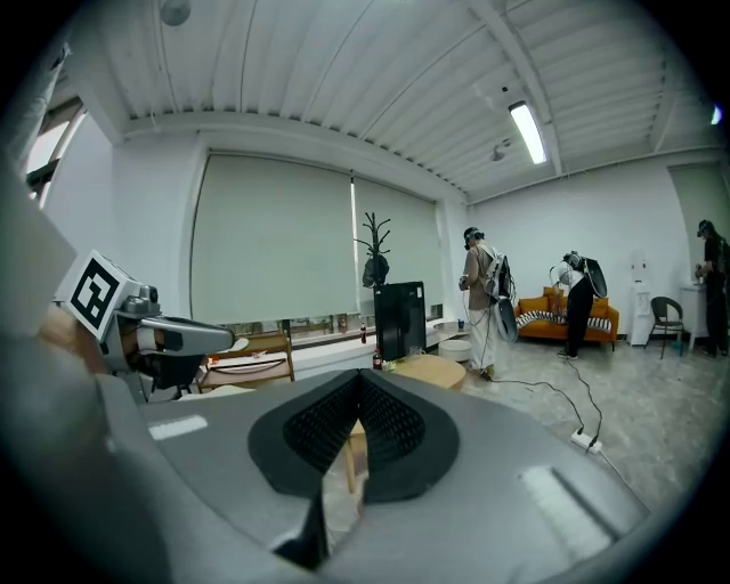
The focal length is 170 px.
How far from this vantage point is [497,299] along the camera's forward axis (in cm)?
138.8

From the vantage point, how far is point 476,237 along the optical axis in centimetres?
157.9

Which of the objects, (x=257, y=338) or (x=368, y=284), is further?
(x=368, y=284)

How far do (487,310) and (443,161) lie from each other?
216.2cm

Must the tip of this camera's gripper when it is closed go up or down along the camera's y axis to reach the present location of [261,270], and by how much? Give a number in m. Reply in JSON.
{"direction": "up", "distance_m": 0.157}

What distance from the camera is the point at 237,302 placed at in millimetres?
1372

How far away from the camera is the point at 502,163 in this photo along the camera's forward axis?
75.14 inches

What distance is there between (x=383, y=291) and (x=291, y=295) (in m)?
0.896

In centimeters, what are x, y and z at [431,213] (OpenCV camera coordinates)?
(118.6, -117.1, 274.0)

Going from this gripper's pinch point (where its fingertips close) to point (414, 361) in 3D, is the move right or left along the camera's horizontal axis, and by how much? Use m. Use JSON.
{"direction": "right", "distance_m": 0.390}

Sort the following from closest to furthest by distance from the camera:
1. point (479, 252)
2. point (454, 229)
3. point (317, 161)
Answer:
1. point (479, 252)
2. point (317, 161)
3. point (454, 229)

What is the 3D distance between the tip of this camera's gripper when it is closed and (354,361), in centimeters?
177.1

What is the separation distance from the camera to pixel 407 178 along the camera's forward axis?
226.2cm

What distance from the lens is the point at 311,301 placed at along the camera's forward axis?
1.725 metres

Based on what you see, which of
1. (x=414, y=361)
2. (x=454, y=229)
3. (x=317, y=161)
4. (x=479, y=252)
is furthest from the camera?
(x=454, y=229)

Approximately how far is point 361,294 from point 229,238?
148.4 centimetres

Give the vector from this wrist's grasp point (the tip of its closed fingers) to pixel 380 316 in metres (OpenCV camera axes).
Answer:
(0.169, 0.261, 1.439)

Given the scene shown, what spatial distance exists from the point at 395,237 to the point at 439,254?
991 mm

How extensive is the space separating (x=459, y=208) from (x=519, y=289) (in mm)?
1827

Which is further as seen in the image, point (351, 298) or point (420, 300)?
point (351, 298)

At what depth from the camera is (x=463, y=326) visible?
1904mm

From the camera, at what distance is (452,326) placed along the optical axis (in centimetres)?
202.5

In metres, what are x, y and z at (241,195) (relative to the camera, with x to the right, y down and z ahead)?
(-1.188, -0.847, 1.385)

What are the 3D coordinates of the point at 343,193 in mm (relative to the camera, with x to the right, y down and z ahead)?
(-225, -1068, 1943)

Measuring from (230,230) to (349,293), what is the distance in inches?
54.02

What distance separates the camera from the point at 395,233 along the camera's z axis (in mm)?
2280
